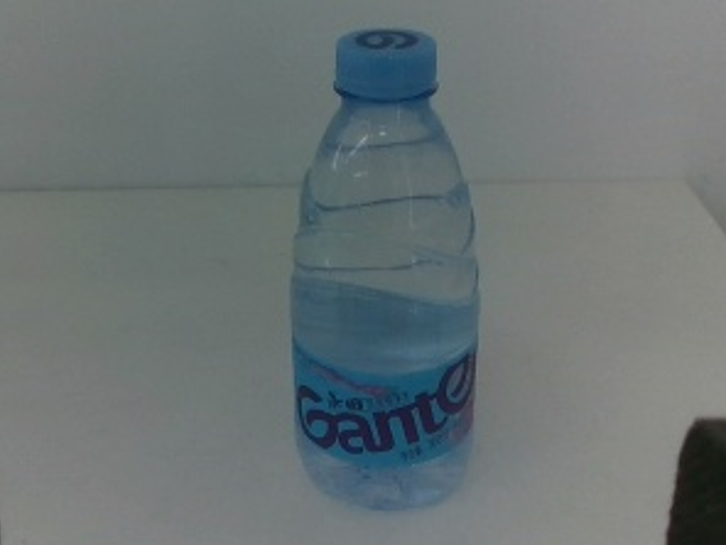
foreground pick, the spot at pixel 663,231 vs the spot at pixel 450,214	spot at pixel 450,214
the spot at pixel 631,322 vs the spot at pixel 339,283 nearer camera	spot at pixel 339,283
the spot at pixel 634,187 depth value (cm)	67
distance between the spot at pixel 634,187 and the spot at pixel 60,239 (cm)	33
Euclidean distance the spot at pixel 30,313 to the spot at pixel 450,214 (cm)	24
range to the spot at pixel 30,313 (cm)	52
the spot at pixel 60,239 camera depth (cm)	59
